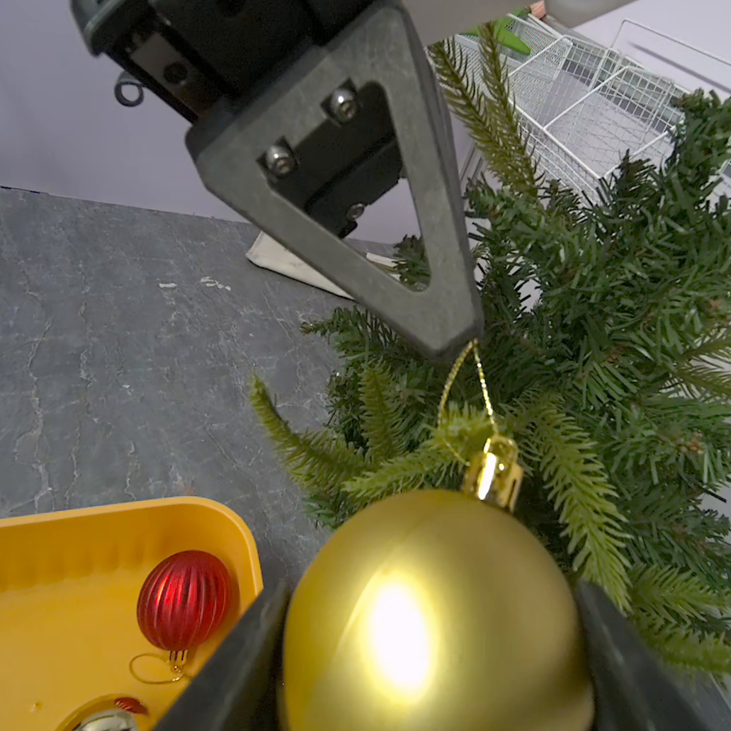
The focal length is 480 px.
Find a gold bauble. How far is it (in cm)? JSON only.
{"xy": [435, 671], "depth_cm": 6.7}
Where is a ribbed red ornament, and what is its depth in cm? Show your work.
Position in the image: (185, 591)
Edge pixels: (143, 584), (224, 616)
Size in pixels = √((224 − 143)² + (616 − 584)²) = 87 px
True size ≈ 5.5 cm
Distance from the camera = focal length × true size / size in pixels = 480 × 5.5 / 87 = 30.3 cm
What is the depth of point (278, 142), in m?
0.112
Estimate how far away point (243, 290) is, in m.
0.627
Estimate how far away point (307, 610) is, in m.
0.078
